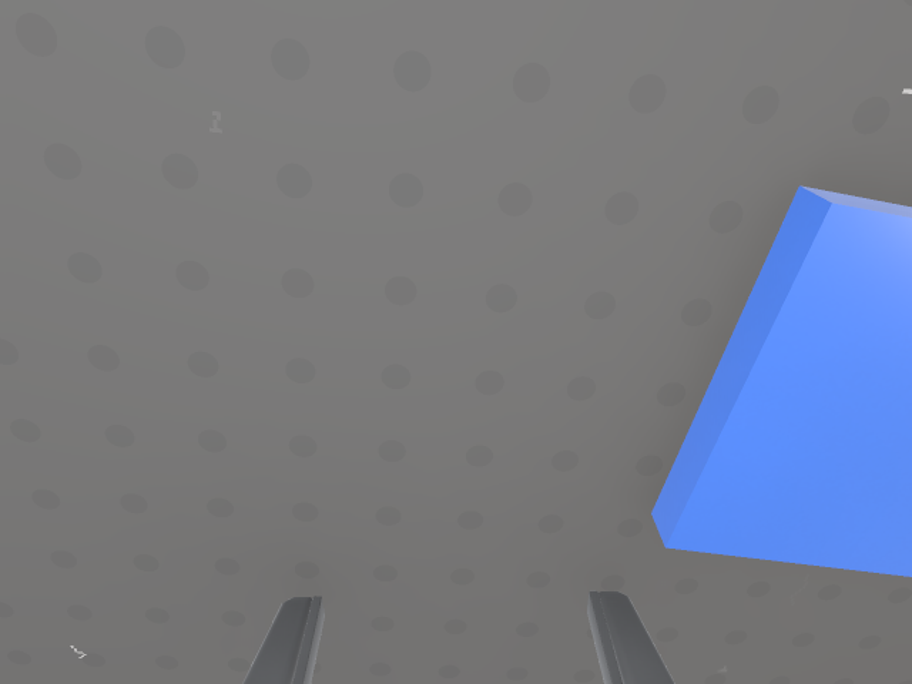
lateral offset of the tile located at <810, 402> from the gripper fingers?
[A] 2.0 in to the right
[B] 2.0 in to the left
A
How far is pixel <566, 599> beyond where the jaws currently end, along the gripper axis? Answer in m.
0.005 m
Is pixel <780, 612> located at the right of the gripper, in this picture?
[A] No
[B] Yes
B
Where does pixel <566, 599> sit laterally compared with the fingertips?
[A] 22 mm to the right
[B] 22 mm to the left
A
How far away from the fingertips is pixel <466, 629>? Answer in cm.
1.5 cm
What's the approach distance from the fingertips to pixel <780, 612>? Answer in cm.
0.6 cm
